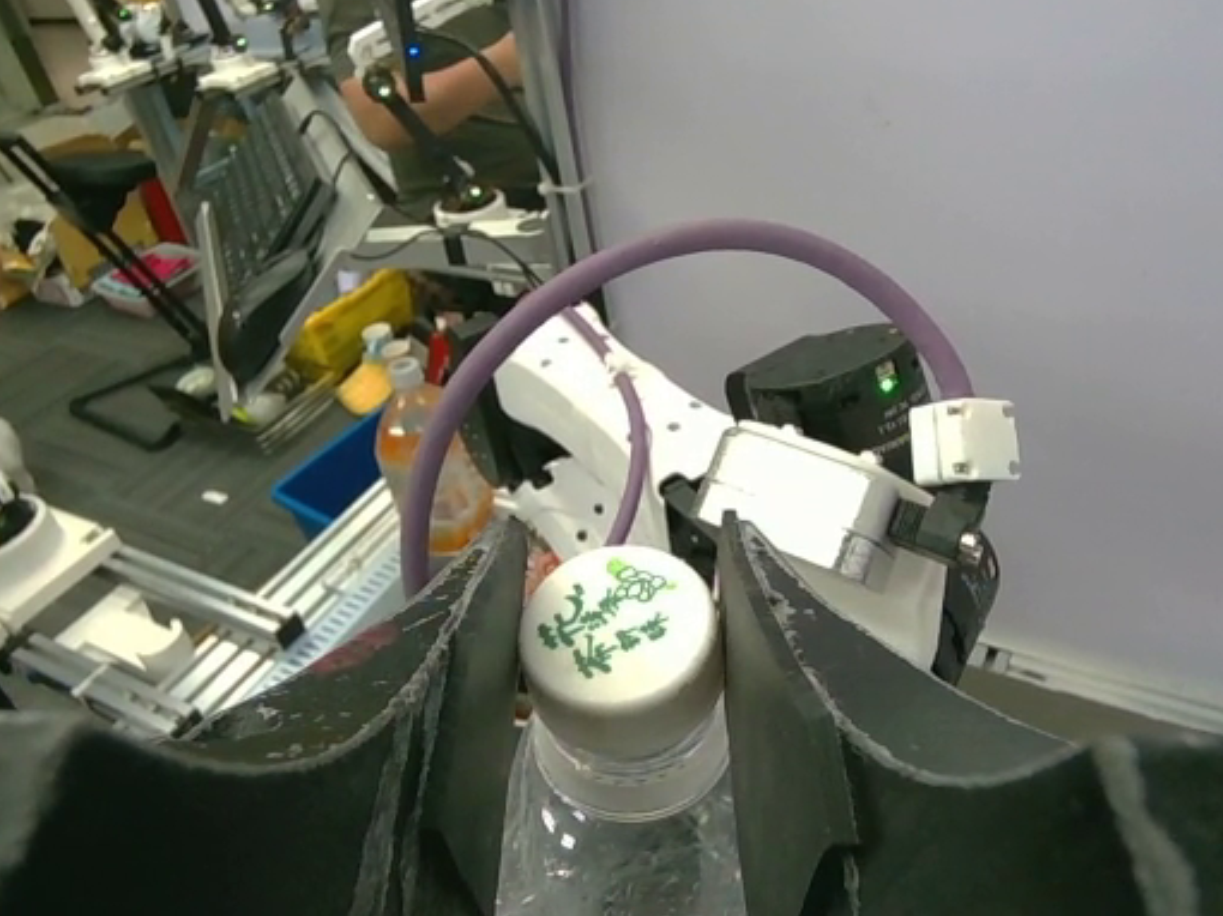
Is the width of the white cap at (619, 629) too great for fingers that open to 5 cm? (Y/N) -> N
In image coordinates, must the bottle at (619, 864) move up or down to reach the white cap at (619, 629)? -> up
